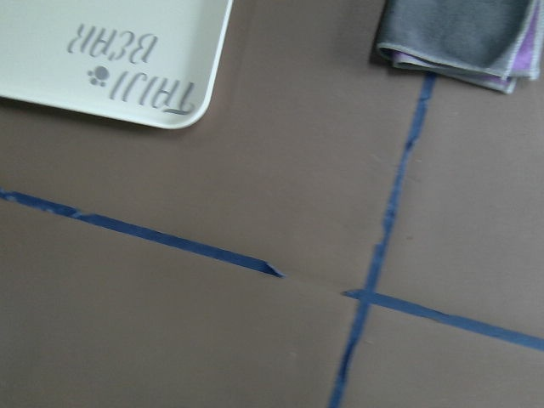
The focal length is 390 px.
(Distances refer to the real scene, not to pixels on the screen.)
Q1. Between the spot at pixel (518, 51) and the spot at pixel (383, 292), how far is it?
A1. 231 mm

Q2. Distance, the spot at pixel (75, 344) to the spot at pixel (166, 76)?
A2. 254 mm

Q3. how far away is the spot at pixel (477, 126) from the spot at pixel (507, 270)
A3. 125 mm

Q4. camera to the spot at pixel (383, 292) distance pls
A4. 334 mm

Q5. Quick one: depth of the spot at pixel (1, 115)?
A5. 365 mm

Q6. how far away is the spot at pixel (507, 270) from the camera in this shot
A6. 328 mm

Q7. Could you estimate how far the spot at pixel (477, 126) is from the camera?
A7. 336 mm

